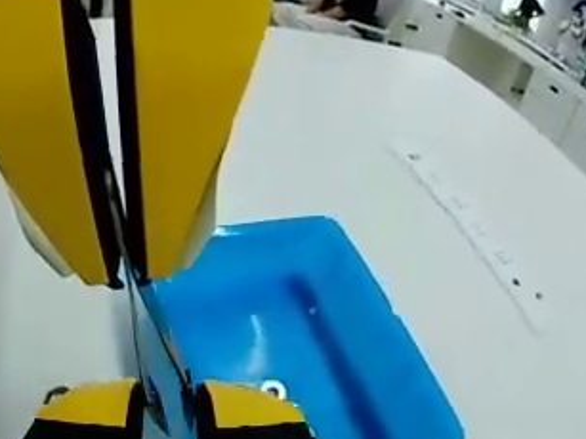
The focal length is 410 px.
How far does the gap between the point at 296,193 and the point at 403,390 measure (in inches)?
8.09

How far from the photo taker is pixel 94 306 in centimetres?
21.9

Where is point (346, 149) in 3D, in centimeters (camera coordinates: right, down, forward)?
(6.2, -7.7, 45.3)

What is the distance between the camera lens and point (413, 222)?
38.5 centimetres

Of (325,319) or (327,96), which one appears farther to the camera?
(327,96)

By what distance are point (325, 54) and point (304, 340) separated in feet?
2.011

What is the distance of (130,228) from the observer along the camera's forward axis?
0.193 ft

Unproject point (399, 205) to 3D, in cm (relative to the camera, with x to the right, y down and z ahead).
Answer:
(10.9, -1.3, 39.9)

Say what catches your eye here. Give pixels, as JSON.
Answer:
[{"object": "thin tweezers", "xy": [170, 350]}]

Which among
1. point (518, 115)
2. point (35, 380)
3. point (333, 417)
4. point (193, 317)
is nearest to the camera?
point (35, 380)

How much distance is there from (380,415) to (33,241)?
0.219 m

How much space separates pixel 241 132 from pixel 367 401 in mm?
295

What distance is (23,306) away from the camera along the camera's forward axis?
19.9 centimetres

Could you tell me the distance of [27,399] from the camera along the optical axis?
16.2 cm

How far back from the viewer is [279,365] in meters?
0.230

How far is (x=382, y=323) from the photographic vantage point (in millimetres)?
223

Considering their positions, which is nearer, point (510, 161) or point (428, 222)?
point (428, 222)

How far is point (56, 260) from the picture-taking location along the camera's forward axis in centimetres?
5.3
